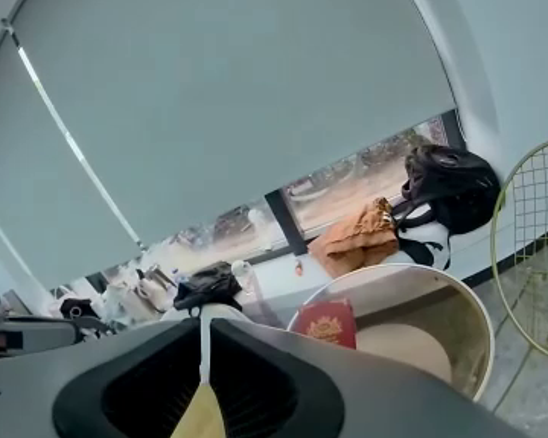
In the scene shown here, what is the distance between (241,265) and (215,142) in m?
0.569

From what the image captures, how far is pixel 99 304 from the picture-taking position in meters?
1.394

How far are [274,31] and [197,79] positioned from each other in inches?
14.51

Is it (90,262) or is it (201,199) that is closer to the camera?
(201,199)

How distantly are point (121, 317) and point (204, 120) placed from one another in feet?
4.162

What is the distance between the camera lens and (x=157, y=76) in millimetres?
808

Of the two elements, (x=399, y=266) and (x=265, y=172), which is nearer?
(x=399, y=266)

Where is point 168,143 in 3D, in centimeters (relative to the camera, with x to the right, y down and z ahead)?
(-47.3, -35.0, 94.4)

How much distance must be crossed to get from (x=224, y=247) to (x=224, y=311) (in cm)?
81.0

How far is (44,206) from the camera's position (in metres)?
1.134

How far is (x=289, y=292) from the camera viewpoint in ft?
3.398

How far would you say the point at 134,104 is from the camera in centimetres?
85.8

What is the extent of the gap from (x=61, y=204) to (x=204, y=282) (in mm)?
1149

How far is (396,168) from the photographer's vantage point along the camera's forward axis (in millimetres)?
1187

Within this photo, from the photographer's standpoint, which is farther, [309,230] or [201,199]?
[309,230]

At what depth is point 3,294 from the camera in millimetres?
1488

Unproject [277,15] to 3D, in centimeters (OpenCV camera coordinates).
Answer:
(6.1, -76.4, 71.5)

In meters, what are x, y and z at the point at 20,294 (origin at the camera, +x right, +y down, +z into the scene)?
(-2.532, 0.871, 1.419)

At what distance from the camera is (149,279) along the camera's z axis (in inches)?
48.81

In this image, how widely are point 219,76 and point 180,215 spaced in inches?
27.22

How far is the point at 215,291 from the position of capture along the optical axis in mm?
957
